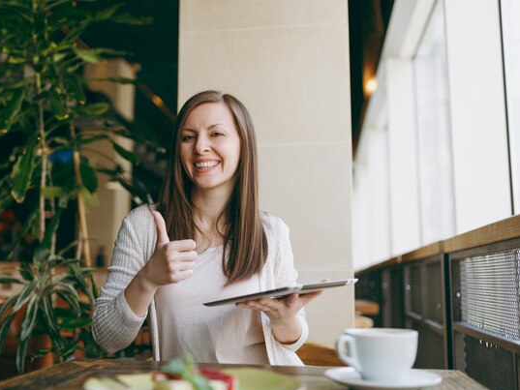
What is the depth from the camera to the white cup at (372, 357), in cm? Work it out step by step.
Opposite edges: (337, 353), (417, 353)
Physical span parallel to the image plane ≈ 11.6 cm
Span in pixels = 417 − 337 = 80 px
Focal length ≈ 550 px
Depth = focal length × physical span ÷ span in pixels = 550 × 11.6 ÷ 80 = 79.8 cm
